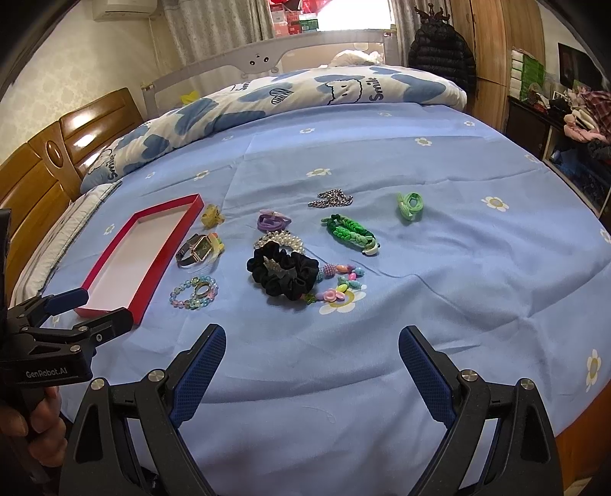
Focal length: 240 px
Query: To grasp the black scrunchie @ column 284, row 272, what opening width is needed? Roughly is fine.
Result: around 5 centimetres
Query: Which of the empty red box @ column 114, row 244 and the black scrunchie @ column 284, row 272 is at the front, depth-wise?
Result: the black scrunchie
